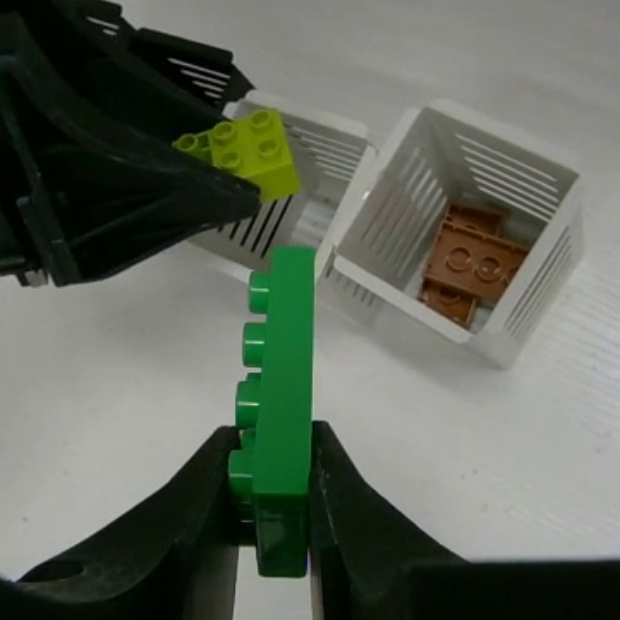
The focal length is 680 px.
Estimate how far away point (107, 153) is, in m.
0.218
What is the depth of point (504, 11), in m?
0.395
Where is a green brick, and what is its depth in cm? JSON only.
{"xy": [282, 354], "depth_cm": 13.0}
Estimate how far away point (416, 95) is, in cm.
40.9
